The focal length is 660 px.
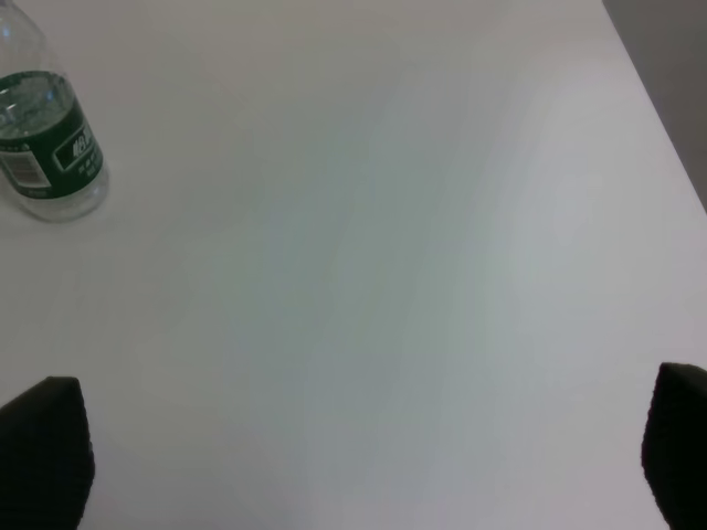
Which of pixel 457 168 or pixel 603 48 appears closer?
pixel 457 168

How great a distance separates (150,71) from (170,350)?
0.262m

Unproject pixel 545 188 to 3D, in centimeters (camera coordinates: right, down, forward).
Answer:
(13.2, -5.5, 45.5)

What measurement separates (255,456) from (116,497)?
69 mm

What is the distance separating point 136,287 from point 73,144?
9.1 cm

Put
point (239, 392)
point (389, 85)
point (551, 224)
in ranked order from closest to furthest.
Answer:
point (239, 392), point (551, 224), point (389, 85)

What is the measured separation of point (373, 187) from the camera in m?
0.456

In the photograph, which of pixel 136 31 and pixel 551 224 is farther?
pixel 136 31

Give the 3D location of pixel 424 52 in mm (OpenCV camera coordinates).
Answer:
(60, -177, 546)

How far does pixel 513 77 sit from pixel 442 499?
13.35 inches

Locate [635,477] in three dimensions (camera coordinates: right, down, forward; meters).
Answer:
(0.142, 0.104, 0.335)

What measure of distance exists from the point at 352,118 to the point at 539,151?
0.138 m

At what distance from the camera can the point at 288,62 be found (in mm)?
540

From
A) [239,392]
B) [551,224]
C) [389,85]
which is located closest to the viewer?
[239,392]

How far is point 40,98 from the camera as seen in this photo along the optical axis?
365mm

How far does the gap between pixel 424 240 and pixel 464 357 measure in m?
0.087

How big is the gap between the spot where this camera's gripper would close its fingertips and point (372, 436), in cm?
23.6

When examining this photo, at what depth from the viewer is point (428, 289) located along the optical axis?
404 mm

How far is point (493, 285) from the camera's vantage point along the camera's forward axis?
1.333ft

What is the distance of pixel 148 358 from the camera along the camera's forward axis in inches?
14.83

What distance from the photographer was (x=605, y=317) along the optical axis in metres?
0.392

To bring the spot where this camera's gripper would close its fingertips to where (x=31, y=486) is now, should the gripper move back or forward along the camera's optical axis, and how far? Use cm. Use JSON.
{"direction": "back", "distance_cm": 2.0}

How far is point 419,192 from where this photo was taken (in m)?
0.453

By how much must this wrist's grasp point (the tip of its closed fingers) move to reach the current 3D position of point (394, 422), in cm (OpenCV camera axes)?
(1.9, 5.1, 23.4)

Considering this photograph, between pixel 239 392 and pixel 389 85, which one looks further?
pixel 389 85

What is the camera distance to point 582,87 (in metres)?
0.518

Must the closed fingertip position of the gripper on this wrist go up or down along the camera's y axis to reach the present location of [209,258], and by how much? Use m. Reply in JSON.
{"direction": "up", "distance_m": 0.037}
